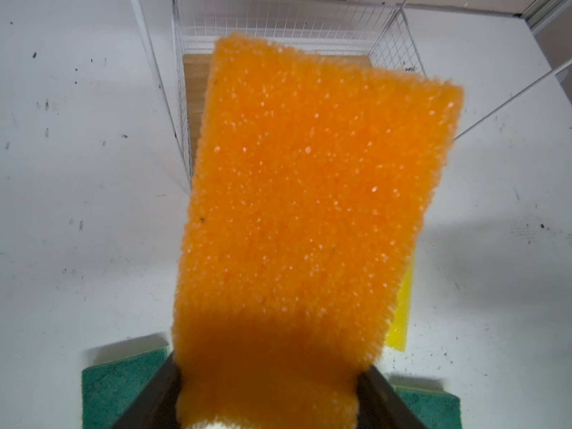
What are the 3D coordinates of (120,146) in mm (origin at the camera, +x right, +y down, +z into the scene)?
(-202, -78, 276)

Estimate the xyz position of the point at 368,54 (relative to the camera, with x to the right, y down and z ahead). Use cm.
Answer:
(13.6, -25.2, 41.4)

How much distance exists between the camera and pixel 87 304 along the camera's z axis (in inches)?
8.86

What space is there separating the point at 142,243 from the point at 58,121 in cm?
17.8

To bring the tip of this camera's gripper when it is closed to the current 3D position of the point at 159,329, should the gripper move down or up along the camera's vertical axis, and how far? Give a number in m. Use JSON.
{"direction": "down", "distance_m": 0.060}

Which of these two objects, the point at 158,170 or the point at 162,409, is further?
the point at 158,170

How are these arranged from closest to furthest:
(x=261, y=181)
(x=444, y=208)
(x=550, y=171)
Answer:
(x=261, y=181), (x=444, y=208), (x=550, y=171)

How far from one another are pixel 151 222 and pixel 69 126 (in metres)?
0.152

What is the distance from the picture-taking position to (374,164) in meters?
0.063

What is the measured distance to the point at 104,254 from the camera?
24.0 centimetres

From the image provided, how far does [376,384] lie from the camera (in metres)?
0.072

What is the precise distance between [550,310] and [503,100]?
13.10 inches

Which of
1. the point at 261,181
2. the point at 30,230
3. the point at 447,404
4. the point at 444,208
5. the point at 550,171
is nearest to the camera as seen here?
the point at 261,181

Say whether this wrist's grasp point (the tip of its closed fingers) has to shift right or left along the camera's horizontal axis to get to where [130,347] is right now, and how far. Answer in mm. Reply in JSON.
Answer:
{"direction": "left", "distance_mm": 143}

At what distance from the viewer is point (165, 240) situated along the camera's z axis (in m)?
0.260

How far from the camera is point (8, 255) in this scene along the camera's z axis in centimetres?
21.8

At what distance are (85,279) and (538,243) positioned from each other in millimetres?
594

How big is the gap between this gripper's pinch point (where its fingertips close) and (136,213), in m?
0.235

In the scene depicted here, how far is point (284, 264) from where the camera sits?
0.219 feet

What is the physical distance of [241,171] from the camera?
62 mm

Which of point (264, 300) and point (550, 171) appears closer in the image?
point (264, 300)

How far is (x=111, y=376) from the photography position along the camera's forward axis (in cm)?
19.9

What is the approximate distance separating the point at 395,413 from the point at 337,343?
0.019m

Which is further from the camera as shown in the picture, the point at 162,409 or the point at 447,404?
the point at 447,404

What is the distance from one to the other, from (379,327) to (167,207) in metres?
0.260

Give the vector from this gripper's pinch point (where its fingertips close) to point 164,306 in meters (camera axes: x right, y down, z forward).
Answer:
(-0.117, 0.041, 0.148)

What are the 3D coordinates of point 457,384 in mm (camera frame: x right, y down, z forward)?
(194, 181, 299)
